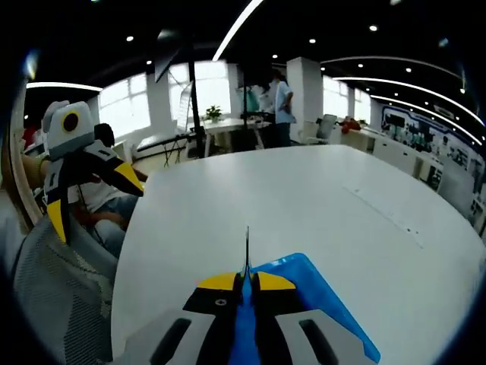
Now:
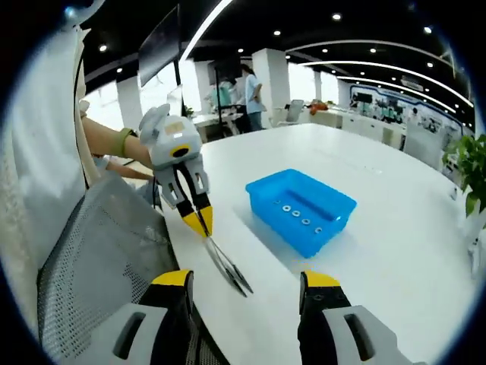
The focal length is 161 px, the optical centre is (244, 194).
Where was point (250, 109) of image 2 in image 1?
[279, 119]
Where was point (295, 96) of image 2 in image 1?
[327, 111]
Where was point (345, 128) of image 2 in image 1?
[377, 154]
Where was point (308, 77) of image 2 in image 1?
[342, 92]
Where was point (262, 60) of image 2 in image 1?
[296, 69]
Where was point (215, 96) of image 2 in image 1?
[242, 101]
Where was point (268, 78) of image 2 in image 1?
[301, 89]
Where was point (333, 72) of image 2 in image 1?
[367, 90]
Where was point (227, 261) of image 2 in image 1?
out of view
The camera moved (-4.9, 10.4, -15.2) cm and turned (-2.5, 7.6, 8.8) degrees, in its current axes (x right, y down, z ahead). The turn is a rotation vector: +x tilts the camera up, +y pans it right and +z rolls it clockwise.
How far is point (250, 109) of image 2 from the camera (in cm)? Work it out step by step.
Same point in image 1: (279, 119)
Lens distortion: too large to triangulate
Depth by eye ≈ 201.7 cm
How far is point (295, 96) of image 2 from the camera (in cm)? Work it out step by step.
Same point in image 1: (327, 111)
Lens distortion: too large to triangulate
Depth by eye ≈ 426.2 cm
